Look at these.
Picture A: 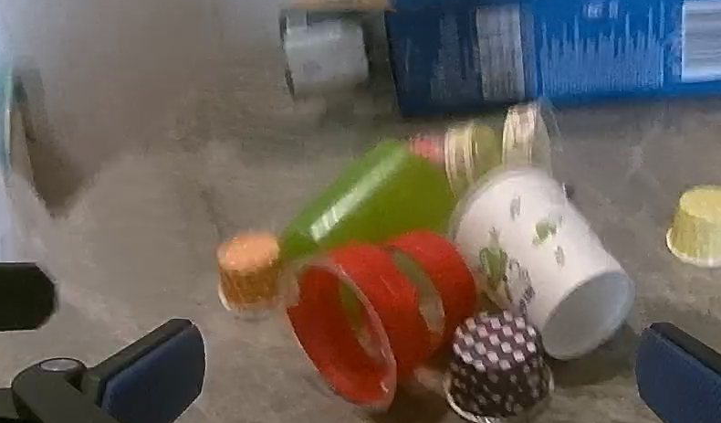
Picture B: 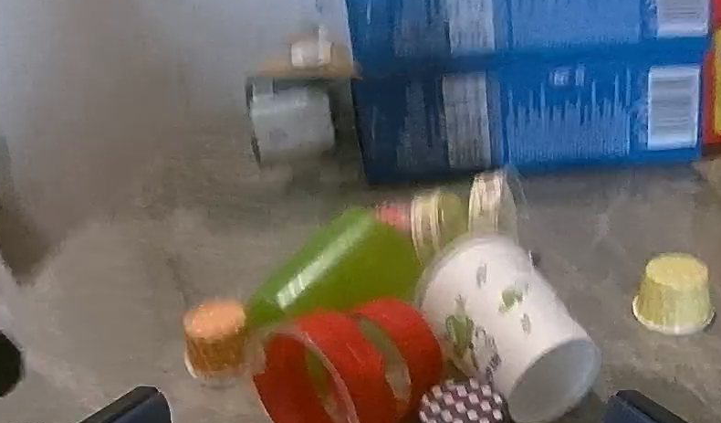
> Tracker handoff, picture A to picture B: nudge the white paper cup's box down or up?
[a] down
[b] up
a
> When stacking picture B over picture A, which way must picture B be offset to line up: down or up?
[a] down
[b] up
b
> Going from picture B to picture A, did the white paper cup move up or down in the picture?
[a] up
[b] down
a
